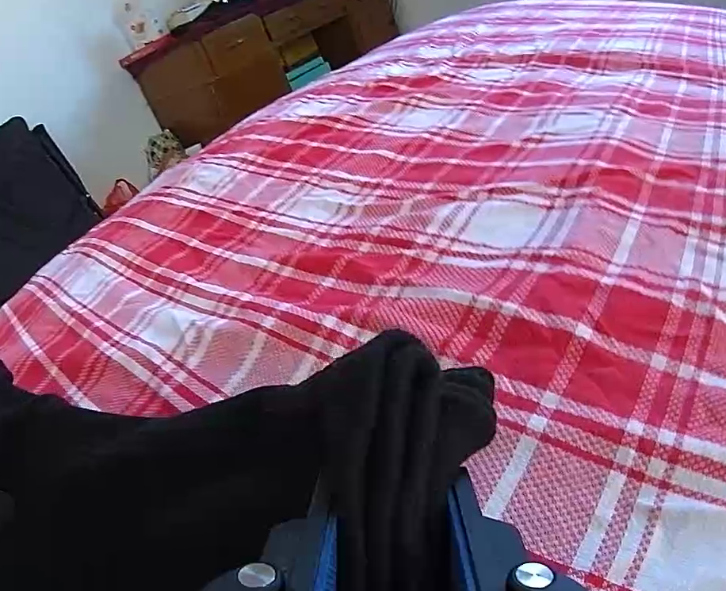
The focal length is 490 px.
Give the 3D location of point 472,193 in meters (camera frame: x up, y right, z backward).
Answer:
(0.075, 0.079, -0.342)

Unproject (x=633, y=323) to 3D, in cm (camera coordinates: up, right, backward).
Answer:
(-1.1, 13.2, -21.1)

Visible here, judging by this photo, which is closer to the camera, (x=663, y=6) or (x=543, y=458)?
(x=543, y=458)

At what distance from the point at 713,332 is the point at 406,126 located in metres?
0.364

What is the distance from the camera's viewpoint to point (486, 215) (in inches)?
12.41

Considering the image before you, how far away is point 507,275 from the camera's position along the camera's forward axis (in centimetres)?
26.4

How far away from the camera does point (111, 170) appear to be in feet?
6.316

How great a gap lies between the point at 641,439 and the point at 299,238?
27.1cm

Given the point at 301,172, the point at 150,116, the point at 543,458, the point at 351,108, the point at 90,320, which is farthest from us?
the point at 150,116

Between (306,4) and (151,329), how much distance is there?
2.056 metres

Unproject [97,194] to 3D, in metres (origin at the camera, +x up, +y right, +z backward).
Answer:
(0.475, -1.178, -1.909)

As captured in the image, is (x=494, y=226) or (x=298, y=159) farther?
(x=298, y=159)

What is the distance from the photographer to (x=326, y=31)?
2.080 metres

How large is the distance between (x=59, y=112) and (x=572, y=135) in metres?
2.063

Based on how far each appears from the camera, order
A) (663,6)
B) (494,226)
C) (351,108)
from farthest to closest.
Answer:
(663,6) → (351,108) → (494,226)

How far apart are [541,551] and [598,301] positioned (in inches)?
5.27

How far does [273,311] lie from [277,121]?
1.261 feet

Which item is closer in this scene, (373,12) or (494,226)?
(494,226)

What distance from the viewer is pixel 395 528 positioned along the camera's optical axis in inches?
3.91

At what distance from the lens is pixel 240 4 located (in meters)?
1.705

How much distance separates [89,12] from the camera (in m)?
1.602

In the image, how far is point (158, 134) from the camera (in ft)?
6.550

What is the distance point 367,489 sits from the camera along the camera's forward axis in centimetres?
10.5
